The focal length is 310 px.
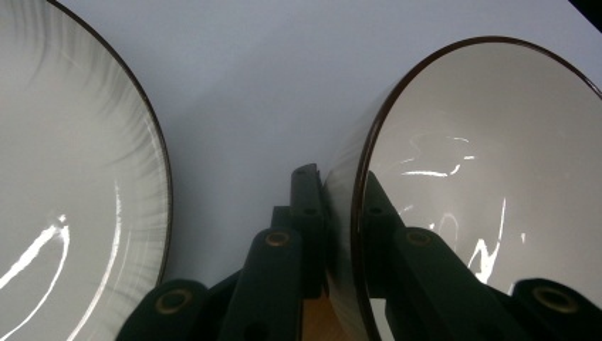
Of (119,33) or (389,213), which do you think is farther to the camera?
(119,33)

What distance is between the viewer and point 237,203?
0.463 feet

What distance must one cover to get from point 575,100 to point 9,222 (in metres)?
0.189

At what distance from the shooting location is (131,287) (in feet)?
0.344

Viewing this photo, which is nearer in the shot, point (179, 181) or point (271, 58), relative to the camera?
point (179, 181)

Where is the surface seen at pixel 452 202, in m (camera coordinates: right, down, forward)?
(0.063, 0.013, 0.127)

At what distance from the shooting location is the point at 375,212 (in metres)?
0.076

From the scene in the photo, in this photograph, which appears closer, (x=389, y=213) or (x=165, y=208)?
(x=389, y=213)

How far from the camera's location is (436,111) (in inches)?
4.22

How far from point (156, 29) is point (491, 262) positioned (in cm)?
17.9

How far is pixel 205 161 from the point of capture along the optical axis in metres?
0.141

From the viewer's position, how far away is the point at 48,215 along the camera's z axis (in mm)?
112

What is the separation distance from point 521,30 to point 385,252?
0.247 meters

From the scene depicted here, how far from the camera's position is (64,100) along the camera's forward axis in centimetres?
12.2

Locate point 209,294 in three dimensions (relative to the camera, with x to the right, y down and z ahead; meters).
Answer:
(-0.018, 0.024, 0.060)

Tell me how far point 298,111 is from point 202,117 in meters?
0.048

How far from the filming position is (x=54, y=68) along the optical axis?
11.8 cm
